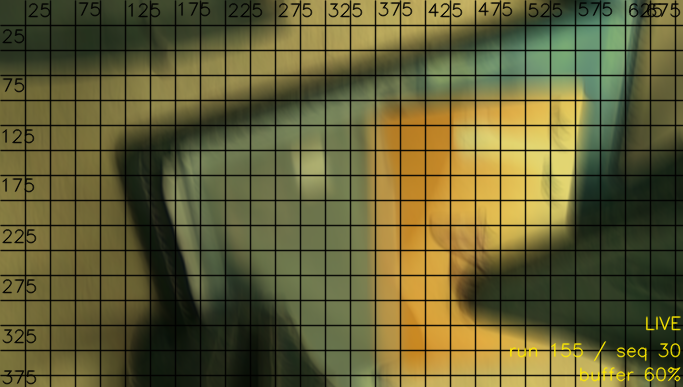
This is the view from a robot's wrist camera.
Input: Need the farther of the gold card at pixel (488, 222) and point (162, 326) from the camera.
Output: That would be the gold card at pixel (488, 222).
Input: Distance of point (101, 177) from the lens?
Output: About 12.3 centimetres.
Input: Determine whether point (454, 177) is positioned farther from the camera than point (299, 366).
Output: Yes
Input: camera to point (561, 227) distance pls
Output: It's roughly 17.2 centimetres from the lens.
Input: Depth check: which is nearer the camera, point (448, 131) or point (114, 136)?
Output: Closer: point (114, 136)
